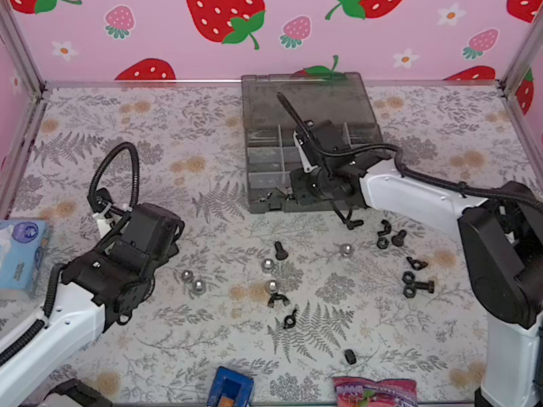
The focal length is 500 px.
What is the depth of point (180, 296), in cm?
90.3
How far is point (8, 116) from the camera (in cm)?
119.4
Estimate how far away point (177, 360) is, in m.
0.832
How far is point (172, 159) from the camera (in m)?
1.093
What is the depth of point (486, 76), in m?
1.278
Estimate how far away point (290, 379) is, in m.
0.811
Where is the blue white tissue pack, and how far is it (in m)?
(7, 262), 0.867 m
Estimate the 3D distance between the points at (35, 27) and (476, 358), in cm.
111.1
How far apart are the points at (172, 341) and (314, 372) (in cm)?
24.5
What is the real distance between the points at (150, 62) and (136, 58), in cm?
3.5
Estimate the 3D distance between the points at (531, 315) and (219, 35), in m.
0.852
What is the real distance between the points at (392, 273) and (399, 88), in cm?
49.8
